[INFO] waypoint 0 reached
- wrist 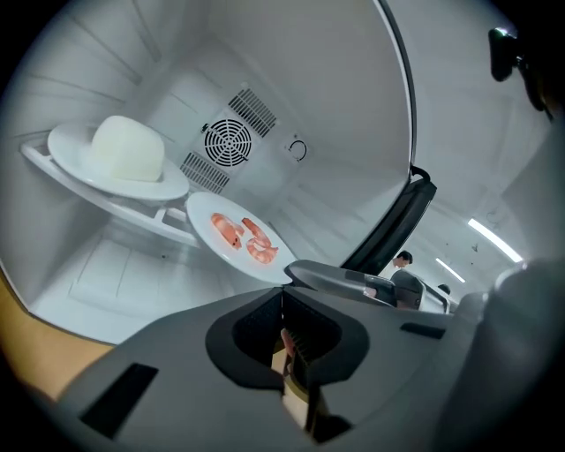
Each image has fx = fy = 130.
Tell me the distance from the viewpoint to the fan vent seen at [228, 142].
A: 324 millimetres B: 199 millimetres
B: 199 millimetres
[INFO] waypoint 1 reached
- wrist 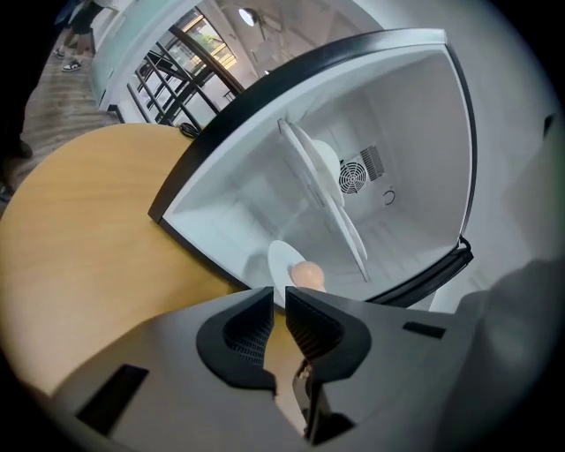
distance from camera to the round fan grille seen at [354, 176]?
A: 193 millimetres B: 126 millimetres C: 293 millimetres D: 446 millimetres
C: 293 millimetres
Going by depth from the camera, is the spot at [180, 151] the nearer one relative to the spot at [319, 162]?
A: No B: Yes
A: No
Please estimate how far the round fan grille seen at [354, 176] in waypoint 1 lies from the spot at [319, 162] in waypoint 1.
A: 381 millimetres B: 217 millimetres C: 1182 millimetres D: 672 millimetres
B: 217 millimetres
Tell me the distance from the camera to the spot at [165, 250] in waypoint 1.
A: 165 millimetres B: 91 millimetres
A: 165 millimetres
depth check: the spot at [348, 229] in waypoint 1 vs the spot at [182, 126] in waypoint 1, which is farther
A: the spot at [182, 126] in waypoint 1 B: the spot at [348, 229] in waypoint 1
A: the spot at [182, 126] in waypoint 1
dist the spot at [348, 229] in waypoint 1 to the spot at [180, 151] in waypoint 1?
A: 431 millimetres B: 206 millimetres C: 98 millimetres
A: 431 millimetres
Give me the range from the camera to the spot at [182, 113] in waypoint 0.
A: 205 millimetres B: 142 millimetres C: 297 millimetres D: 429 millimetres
B: 142 millimetres
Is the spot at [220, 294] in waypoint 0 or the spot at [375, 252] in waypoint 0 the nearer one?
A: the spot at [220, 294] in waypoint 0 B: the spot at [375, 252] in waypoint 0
B: the spot at [375, 252] in waypoint 0
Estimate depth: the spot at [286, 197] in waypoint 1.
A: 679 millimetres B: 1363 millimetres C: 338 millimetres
C: 338 millimetres
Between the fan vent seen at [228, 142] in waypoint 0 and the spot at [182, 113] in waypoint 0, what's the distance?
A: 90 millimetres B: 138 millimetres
A: 90 millimetres
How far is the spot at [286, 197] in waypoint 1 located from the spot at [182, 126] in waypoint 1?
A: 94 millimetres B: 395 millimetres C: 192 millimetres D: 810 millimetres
B: 395 millimetres
